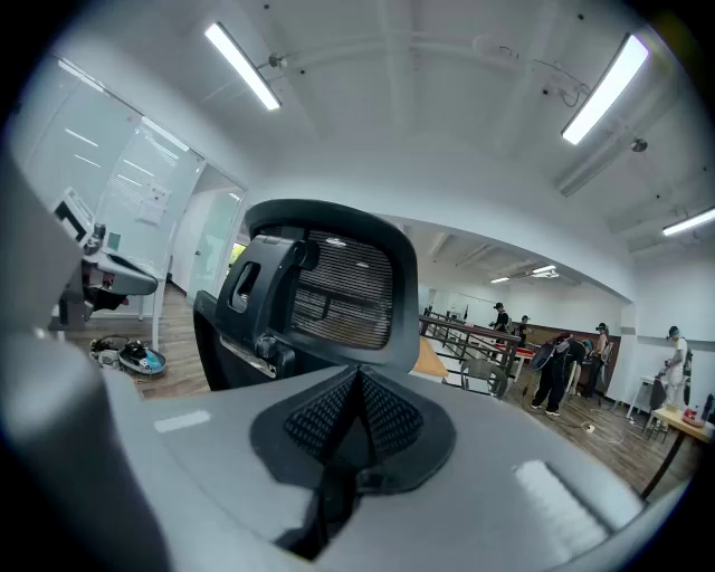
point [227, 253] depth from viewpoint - 2.55 m.
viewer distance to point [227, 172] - 2.27 m.
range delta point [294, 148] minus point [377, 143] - 0.35 m.
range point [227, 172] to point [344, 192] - 2.31 m.
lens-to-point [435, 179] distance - 1.95 m.
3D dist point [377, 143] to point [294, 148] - 1.54 m.
